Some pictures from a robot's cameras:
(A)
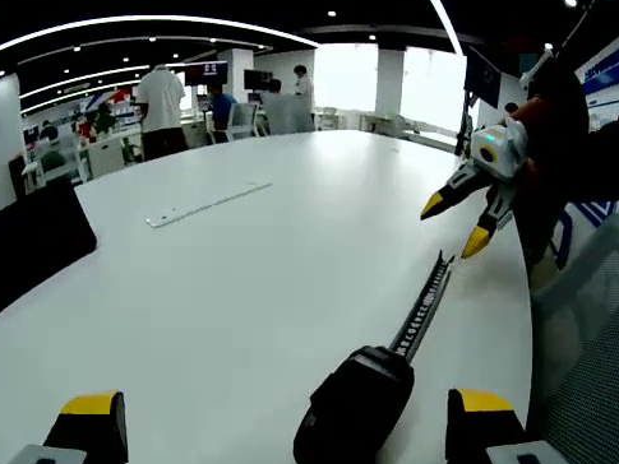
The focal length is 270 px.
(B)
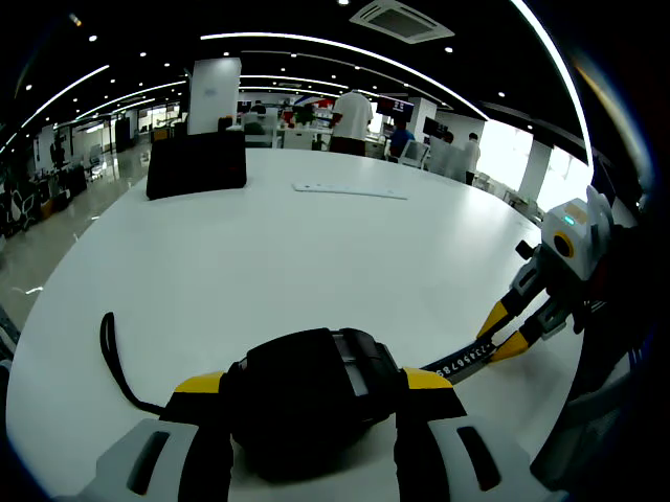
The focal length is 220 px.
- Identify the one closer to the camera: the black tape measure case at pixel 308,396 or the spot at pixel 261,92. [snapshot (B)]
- The black tape measure case at pixel 308,396
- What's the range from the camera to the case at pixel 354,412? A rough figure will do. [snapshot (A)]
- About 11 cm
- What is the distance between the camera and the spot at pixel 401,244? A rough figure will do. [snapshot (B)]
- About 33 cm
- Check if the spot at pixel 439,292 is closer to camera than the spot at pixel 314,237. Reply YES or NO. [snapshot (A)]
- YES
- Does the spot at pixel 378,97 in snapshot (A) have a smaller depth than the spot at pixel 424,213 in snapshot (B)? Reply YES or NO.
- NO
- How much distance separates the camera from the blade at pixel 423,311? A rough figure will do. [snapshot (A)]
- About 29 cm
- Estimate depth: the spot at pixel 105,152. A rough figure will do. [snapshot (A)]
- About 235 cm
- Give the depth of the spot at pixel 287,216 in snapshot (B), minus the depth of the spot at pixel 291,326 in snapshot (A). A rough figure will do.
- 8 cm
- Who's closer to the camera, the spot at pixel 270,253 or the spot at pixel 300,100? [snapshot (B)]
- The spot at pixel 270,253
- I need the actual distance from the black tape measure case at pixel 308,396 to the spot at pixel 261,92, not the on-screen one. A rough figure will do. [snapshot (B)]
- About 750 cm
